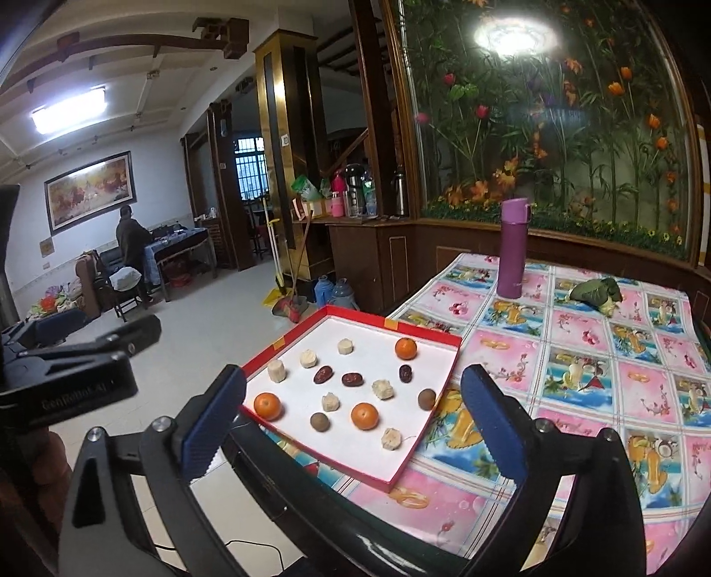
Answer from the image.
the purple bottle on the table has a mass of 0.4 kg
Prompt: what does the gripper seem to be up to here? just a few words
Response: picking or sorting small food items

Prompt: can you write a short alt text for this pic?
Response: a gripper reaches toward a shallow box of small fruits and pale chunks on a colorful tablecloth.

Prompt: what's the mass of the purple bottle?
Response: the purple bottle has a mass of 0.4 kg.

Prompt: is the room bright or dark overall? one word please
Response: bright

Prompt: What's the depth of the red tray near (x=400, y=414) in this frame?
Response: 0.31 meters.

